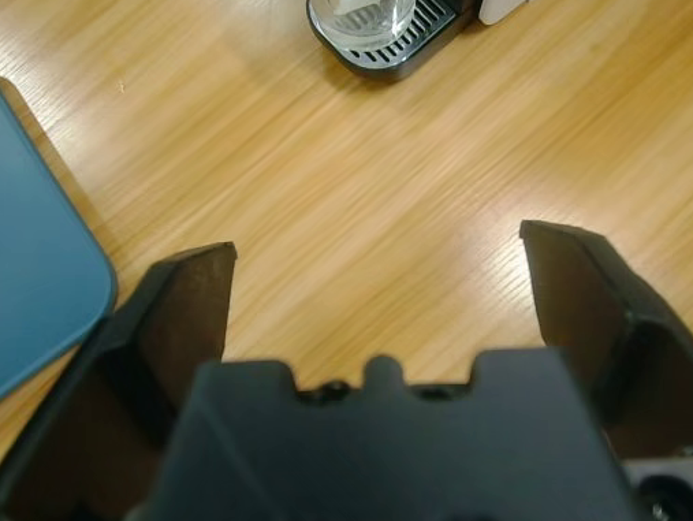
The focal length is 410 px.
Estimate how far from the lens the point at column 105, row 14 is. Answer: About 31 centimetres.
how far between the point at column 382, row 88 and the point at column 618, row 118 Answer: It's about 17 centimetres.
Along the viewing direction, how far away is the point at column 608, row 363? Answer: The depth is 8 centimetres.
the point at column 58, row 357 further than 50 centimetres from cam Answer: no
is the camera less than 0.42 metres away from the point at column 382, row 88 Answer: yes
